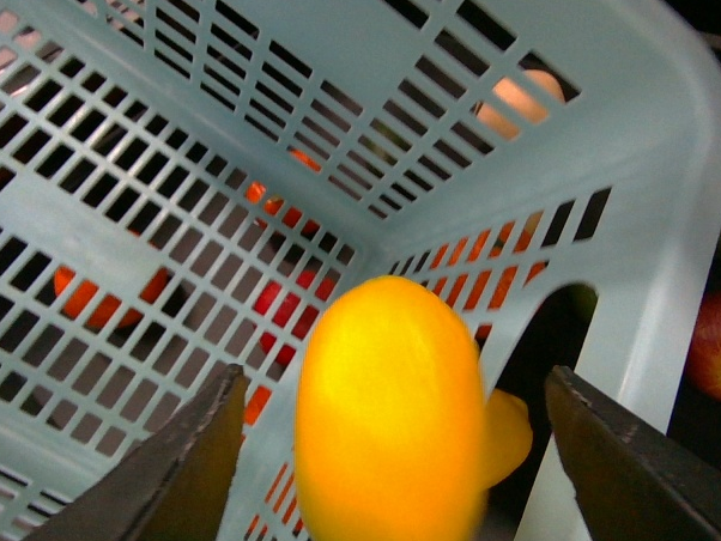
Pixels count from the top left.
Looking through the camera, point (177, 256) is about 30.9 centimeters away.
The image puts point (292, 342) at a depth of 29.5 centimeters.
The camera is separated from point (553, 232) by 20.6 centimeters.
